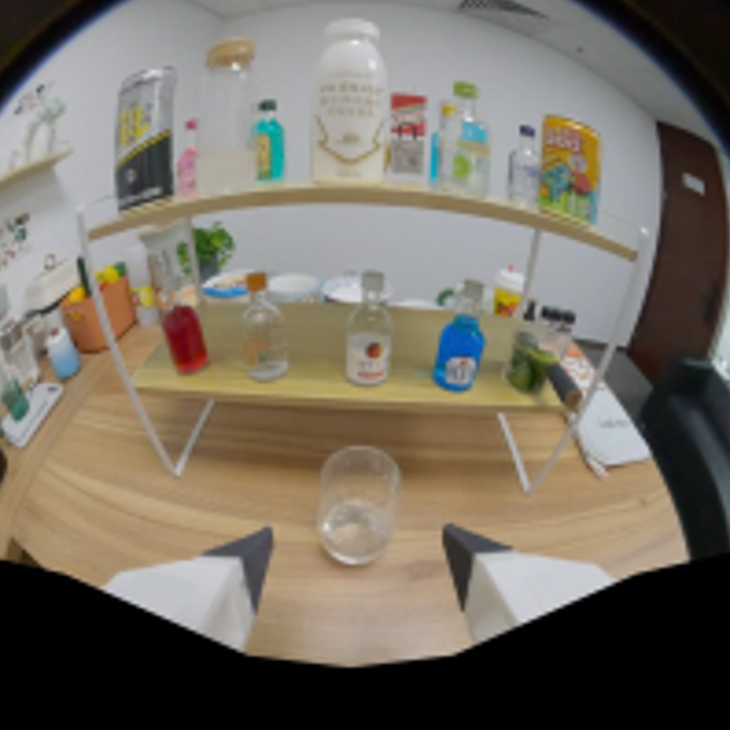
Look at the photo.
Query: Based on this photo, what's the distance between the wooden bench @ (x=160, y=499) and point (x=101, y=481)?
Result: My estimate is 11.9 cm.
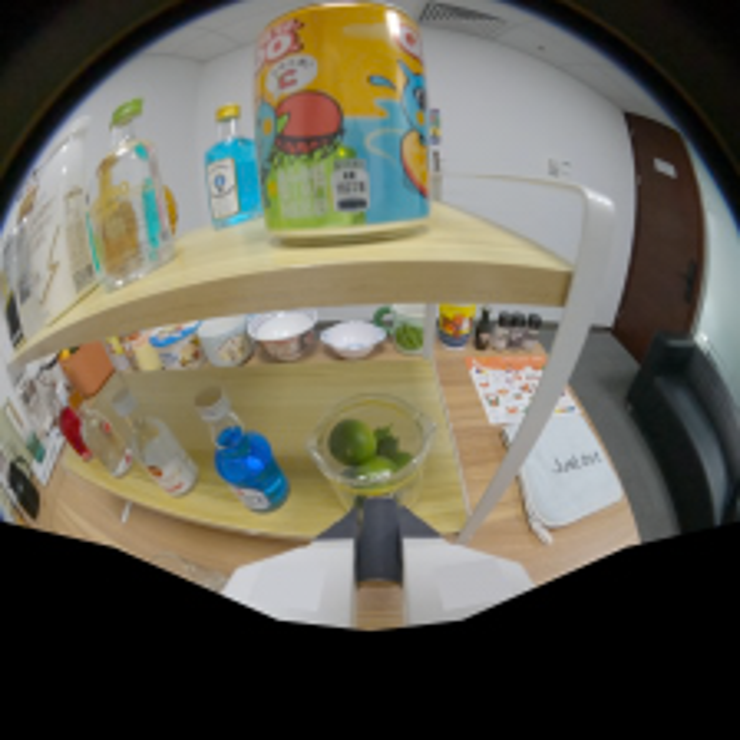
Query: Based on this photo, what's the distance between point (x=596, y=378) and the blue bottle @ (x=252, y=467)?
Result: My estimate is 220.8 cm.
